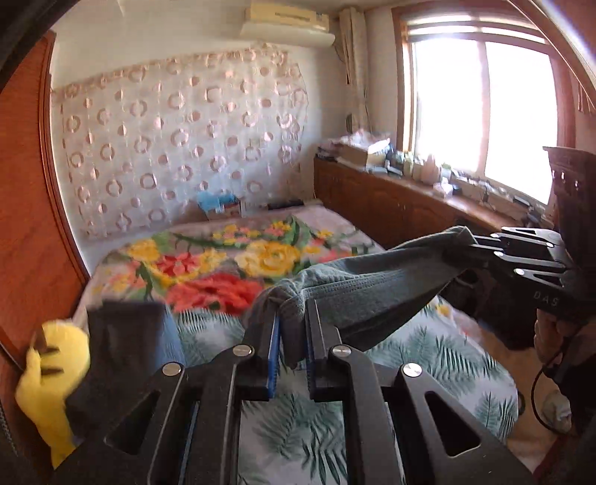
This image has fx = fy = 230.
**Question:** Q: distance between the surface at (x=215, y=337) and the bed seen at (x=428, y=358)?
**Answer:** 378 millimetres

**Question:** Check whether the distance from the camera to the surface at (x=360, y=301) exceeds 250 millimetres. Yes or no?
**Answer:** no

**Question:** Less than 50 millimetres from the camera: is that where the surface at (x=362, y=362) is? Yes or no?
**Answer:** no

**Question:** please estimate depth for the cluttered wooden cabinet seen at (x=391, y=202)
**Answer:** 1487 millimetres

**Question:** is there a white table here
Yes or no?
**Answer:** no

